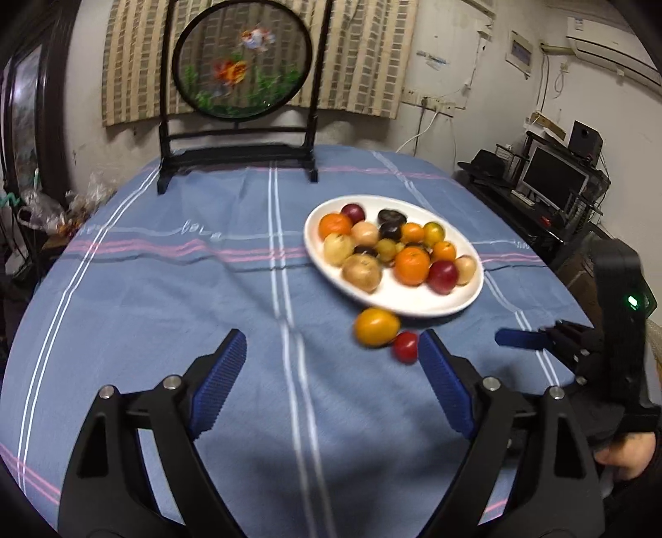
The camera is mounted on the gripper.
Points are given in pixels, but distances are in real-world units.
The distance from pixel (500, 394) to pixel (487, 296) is 11.9in.
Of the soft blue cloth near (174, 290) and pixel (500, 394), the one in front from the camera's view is pixel (500, 394).
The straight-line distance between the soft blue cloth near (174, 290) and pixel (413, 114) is 52.4in.
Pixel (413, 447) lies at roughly 6.2in from the camera.
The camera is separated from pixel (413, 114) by 43.9in.
